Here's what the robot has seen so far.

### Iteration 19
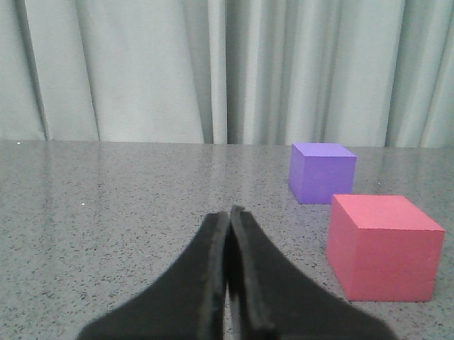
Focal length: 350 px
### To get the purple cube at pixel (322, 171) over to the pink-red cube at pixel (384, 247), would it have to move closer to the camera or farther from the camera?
closer

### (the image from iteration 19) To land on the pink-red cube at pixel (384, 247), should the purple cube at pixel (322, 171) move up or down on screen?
down

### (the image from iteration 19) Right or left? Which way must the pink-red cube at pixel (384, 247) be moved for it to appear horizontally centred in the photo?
left


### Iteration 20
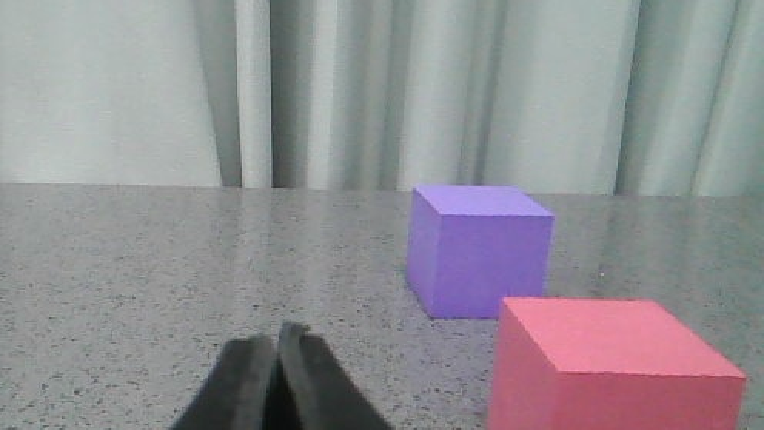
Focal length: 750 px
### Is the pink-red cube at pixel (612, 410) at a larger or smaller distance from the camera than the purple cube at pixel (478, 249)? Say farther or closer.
closer

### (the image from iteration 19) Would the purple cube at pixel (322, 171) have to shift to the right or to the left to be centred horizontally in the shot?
left

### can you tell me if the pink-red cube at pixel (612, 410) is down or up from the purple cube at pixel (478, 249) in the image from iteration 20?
down

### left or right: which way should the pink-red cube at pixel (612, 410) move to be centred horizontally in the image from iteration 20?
left

